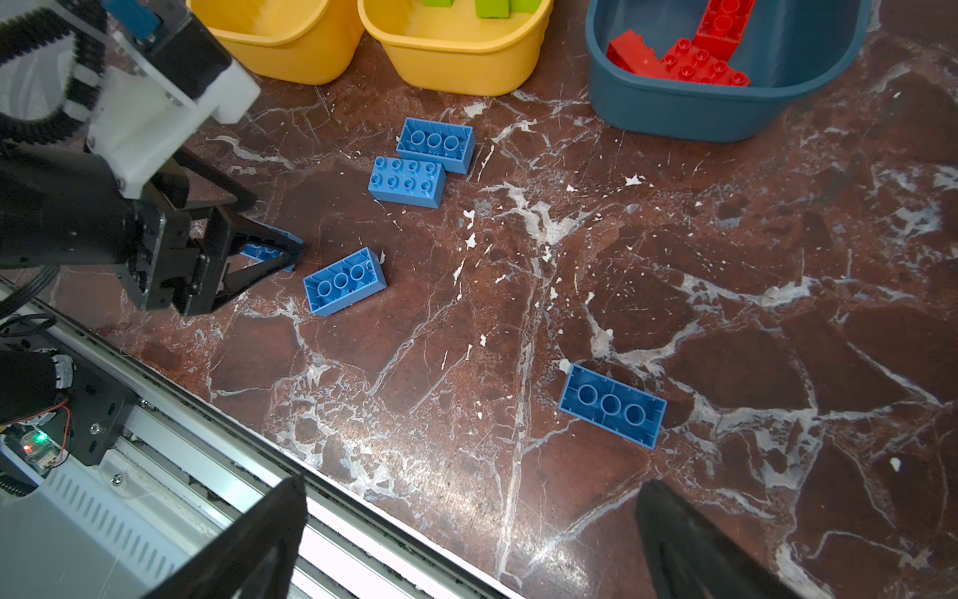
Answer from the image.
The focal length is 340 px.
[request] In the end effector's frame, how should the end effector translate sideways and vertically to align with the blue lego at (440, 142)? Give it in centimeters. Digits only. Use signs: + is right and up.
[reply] -1.9, 7.1
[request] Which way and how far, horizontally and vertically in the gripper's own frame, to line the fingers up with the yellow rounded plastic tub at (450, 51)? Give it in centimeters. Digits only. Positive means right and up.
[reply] -0.8, 13.3
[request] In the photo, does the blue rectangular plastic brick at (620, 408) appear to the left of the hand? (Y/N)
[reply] N
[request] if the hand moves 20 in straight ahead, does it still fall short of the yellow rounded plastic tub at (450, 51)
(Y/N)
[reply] N
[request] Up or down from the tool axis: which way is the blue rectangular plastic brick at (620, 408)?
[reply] down
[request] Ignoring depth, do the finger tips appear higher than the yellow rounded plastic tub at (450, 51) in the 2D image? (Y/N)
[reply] N
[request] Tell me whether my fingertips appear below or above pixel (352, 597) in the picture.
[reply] above
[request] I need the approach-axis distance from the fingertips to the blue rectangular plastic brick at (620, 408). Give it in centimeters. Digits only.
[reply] 11.3
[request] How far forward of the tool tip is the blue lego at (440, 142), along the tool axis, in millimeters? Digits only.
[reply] 262
